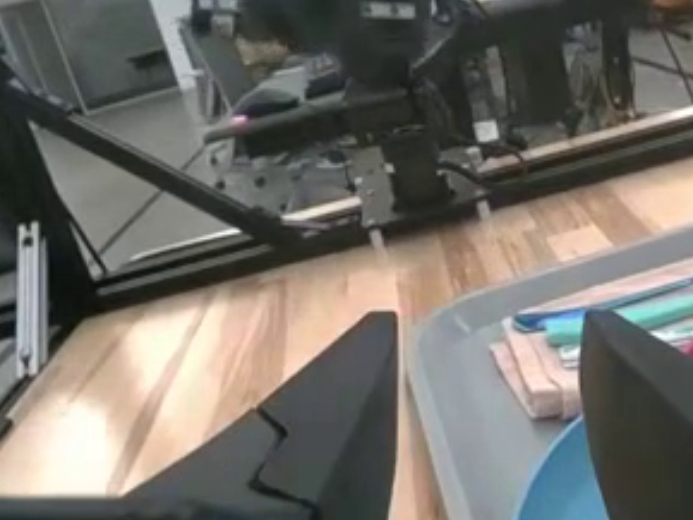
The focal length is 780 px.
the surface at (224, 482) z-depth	63 mm
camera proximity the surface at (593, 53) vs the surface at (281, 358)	the surface at (281, 358)
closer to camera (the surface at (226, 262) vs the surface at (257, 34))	the surface at (257, 34)
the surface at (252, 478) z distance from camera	63 mm
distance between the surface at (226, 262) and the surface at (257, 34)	277 mm
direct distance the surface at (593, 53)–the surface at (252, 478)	1489 mm
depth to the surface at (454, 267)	669 mm
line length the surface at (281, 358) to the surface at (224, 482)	542 mm
